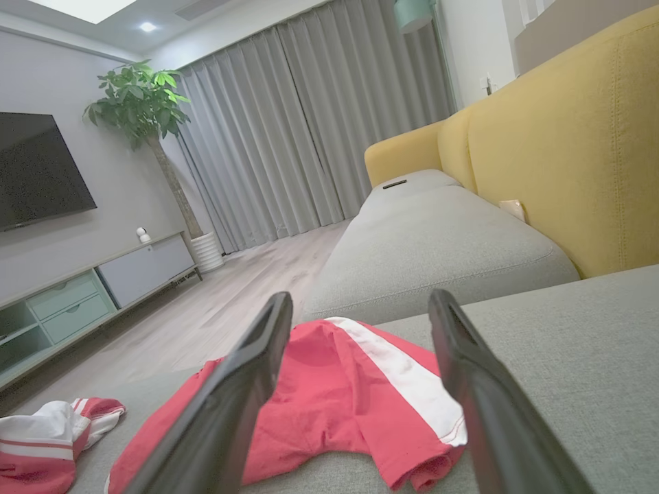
> Estimate how far the plant at 143,102 lies from the TV stand at 53,302 in the physical scene. Answer in a sentence.
The vector from the TV stand at 53,302 to the plant at 143,102 has a length of 1.95 m.
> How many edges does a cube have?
A cube has twelve edges.
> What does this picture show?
It shows a gripper over red and white clothes on a sofa in a living room.
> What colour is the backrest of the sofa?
Yellow
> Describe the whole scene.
This is a living room seen from just above a grey sofa seat, with two dark gripper fingers reaching into view over some red and white clothing. The sofa has a yellow back and runs towards long grey curtains. On the left are a wall-mounted TV, a low cabinet and a tall plant in a white pot.
